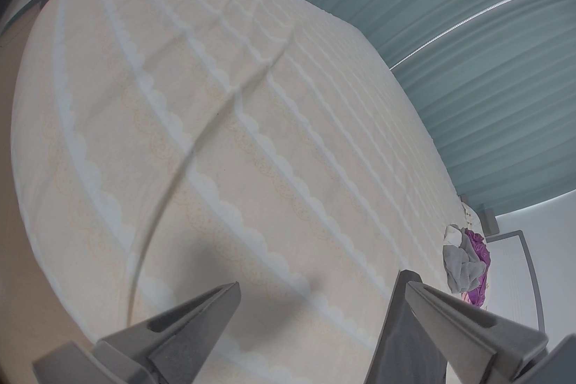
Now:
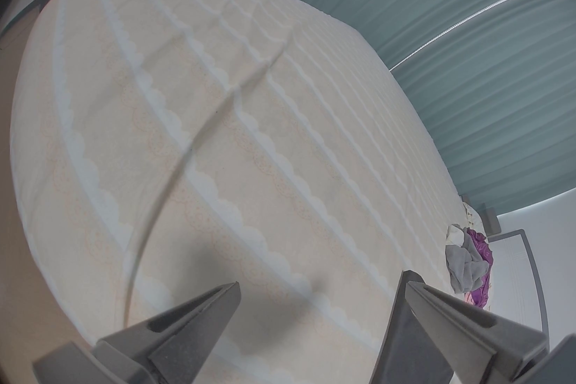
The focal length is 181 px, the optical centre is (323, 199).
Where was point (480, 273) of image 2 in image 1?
[477, 274]
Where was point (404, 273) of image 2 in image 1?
[401, 272]
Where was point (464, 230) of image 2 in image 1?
[462, 230]
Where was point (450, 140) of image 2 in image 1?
[450, 140]
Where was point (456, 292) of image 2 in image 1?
[453, 292]
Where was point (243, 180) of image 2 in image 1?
[244, 182]
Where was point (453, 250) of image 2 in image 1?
[451, 251]
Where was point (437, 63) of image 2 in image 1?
[438, 63]
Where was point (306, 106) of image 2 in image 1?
[306, 107]
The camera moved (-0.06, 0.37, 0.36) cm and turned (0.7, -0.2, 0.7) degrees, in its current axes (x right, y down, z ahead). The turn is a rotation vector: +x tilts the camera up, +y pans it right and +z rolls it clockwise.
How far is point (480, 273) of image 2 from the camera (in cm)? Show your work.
Match in image 1: (477, 274)
Lens distortion: too large to triangulate
Depth by eye ≈ 43.5 cm
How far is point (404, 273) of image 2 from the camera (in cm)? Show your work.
Match in image 1: (401, 272)
Lens distortion: too large to triangulate
Depth by eye ≈ 27.4 cm
